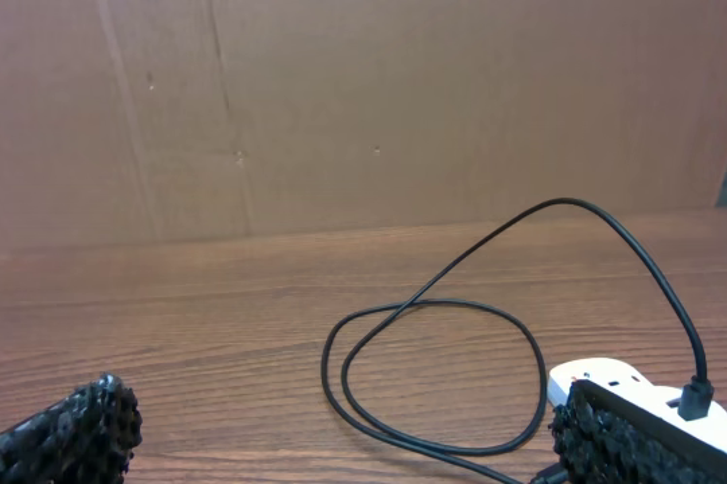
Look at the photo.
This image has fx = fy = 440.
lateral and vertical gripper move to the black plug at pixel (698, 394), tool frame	Right 18 cm and down 10 cm.
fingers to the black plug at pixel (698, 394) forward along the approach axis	11 cm.
